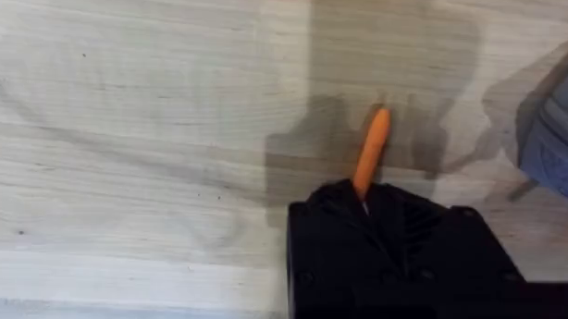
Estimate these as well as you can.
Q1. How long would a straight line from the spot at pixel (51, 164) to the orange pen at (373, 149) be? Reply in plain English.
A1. The direct distance between the spot at pixel (51, 164) and the orange pen at (373, 149) works out to 184 millimeters.

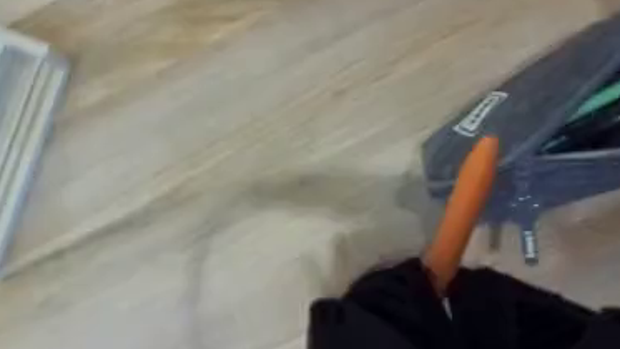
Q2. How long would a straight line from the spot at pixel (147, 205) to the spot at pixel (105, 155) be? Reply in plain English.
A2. The direct distance between the spot at pixel (147, 205) and the spot at pixel (105, 155) works out to 53 millimeters.

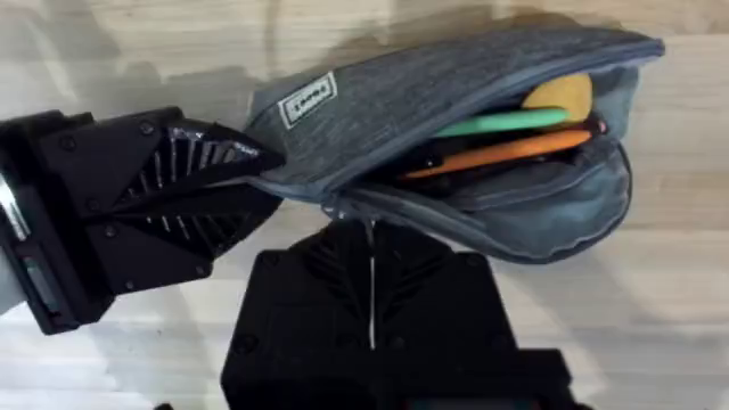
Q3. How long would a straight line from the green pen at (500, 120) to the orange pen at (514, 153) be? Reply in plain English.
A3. The direct distance between the green pen at (500, 120) and the orange pen at (514, 153) works out to 21 millimeters.

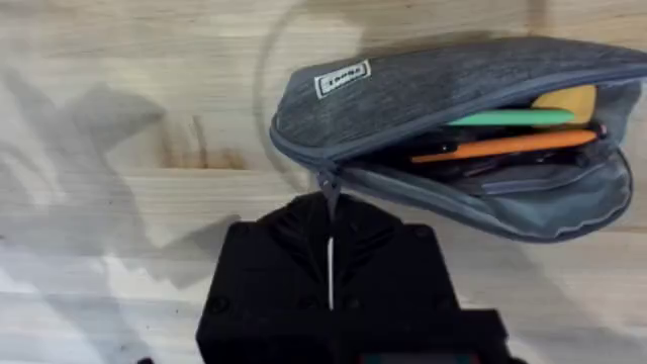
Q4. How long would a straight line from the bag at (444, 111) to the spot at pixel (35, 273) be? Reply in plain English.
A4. The direct distance between the bag at (444, 111) and the spot at pixel (35, 273) works out to 412 millimeters.

